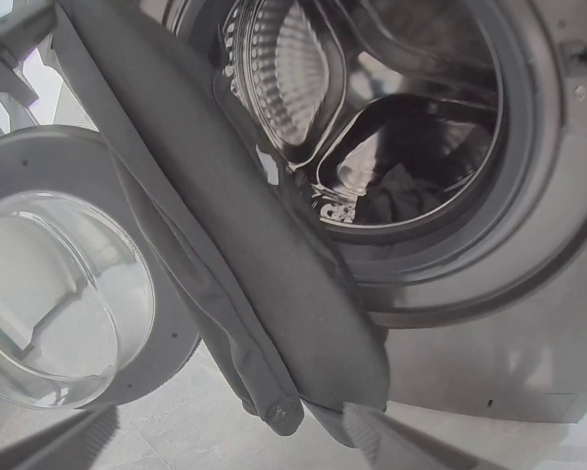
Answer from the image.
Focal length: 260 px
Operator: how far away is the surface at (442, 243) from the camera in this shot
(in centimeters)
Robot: 22.7 centimeters
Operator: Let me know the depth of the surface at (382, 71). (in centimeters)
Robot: 39.4 centimeters
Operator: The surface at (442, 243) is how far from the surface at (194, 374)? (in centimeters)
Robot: 70.4 centimeters
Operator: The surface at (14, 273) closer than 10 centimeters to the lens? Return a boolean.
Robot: false
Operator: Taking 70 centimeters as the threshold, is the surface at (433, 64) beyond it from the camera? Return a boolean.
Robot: false
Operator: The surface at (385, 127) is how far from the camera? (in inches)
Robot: 18.3 inches
